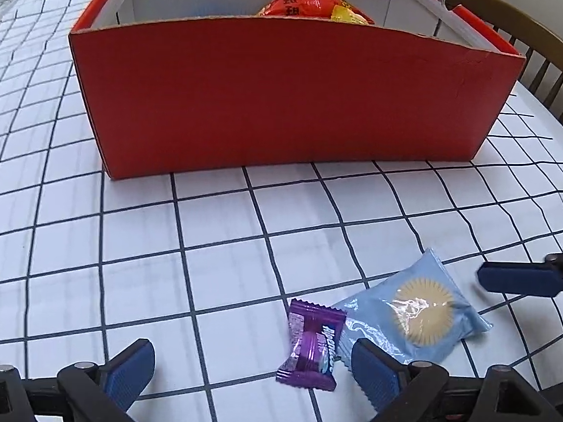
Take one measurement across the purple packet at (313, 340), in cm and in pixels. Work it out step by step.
True span ≈ 4.0 cm
Edges: (304, 387), (320, 305)
Span in pixels = √((320 - 304)² + (387 - 305)²) = 84 px
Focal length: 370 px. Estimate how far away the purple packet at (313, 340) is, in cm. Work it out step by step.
Depth = focal length × true span / span in pixels = 370 × 4.0 / 84 = 17.6 cm
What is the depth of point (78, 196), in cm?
21.8
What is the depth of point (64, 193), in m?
0.218
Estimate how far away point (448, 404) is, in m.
0.082
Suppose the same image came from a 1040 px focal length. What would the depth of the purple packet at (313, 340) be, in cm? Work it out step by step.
Depth = focal length × true span / span in pixels = 1040 × 4.0 / 84 = 49.5 cm
